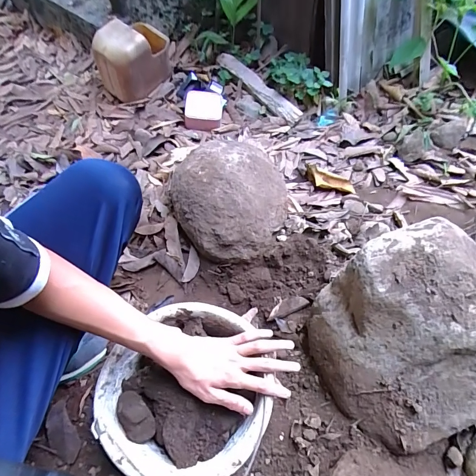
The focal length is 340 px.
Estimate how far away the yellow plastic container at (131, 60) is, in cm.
105.8
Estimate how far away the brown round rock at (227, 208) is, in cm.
73.2
